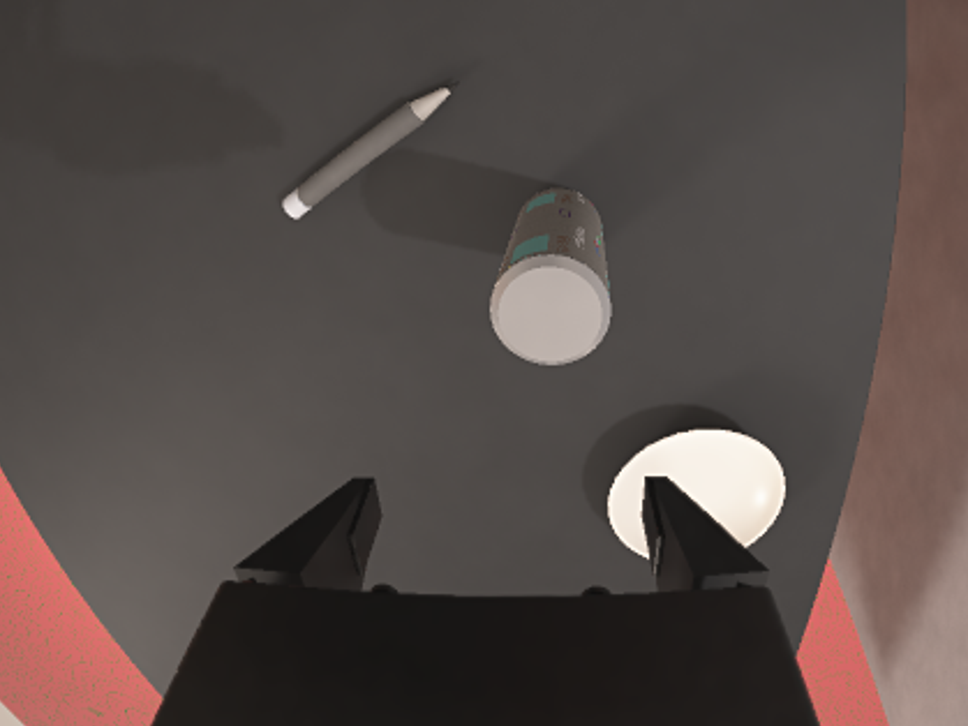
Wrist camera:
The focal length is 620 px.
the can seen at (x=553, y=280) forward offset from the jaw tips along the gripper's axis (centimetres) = 13.0
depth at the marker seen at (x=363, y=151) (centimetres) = 34.5
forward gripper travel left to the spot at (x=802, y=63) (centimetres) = 25.0
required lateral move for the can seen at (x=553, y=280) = right
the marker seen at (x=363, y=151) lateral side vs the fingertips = left
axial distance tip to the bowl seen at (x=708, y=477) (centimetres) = 26.7
